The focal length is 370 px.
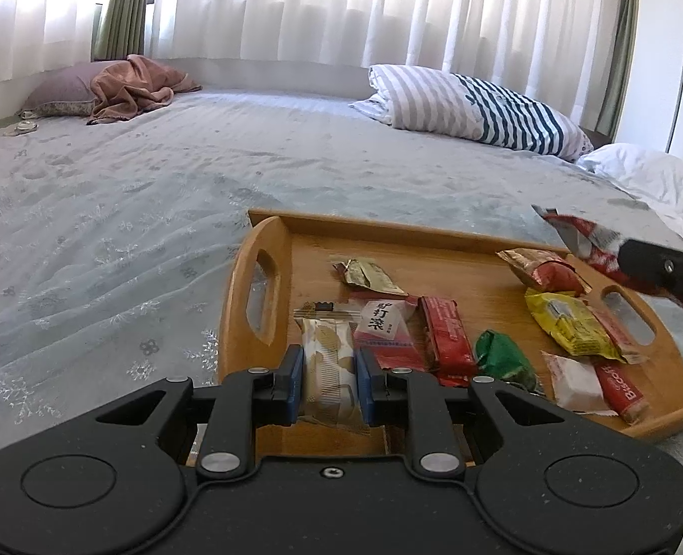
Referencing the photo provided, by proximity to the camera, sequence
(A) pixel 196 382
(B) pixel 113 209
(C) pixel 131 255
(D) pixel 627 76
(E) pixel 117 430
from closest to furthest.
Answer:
(E) pixel 117 430 < (A) pixel 196 382 < (C) pixel 131 255 < (B) pixel 113 209 < (D) pixel 627 76

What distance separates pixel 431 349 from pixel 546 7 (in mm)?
1845

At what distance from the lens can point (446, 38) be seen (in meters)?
1.324

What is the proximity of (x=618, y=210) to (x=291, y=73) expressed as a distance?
1.327 meters

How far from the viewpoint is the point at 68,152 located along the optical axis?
0.503 metres

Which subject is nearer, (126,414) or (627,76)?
(126,414)

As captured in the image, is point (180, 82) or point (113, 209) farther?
point (180, 82)

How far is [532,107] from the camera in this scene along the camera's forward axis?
48.37 inches

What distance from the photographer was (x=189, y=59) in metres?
1.330

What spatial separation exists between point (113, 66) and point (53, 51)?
258mm

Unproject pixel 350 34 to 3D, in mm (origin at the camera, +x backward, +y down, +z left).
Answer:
(-1323, -1010, -41)

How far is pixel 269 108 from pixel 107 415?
43.31 inches

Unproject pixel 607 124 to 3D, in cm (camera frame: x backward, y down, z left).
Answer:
(-143.8, -76.3, -136.9)

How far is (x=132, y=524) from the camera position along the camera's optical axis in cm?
4.1

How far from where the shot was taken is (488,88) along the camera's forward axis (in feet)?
4.017

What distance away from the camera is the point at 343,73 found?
1.420 metres

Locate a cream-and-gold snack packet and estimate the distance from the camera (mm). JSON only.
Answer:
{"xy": [330, 374], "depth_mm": 137}

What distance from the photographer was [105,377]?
0.174 m
